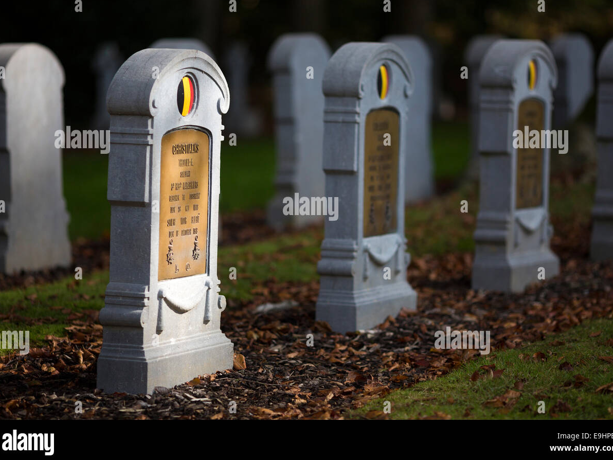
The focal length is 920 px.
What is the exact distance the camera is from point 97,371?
629cm

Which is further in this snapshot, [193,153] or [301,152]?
[301,152]

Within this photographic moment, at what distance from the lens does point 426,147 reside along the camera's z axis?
56.8 feet

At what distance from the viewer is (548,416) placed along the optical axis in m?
5.64

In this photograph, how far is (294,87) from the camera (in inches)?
560

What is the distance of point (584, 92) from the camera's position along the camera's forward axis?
64.3 feet

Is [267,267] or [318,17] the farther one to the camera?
[318,17]

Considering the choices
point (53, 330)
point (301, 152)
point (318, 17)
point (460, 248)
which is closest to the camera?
point (53, 330)

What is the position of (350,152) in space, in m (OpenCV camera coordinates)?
(0.39, -0.69, 8.16)

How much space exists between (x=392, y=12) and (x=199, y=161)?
25.8m

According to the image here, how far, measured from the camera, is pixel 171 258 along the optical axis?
6.48 meters

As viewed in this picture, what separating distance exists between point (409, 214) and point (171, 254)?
8524 millimetres

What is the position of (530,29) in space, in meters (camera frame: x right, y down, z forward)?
(8.10, -7.23, 33.35)

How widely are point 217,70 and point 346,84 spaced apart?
1723 millimetres

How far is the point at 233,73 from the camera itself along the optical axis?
104 feet

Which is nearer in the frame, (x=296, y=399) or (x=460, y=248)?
(x=296, y=399)

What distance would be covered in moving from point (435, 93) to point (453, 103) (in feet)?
31.8

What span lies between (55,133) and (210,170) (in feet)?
15.1

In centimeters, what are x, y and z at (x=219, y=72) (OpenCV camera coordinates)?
(-64, -115, 676)

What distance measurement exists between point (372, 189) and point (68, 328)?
2.98 metres

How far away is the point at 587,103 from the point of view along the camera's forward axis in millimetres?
16980

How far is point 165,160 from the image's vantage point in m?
6.28
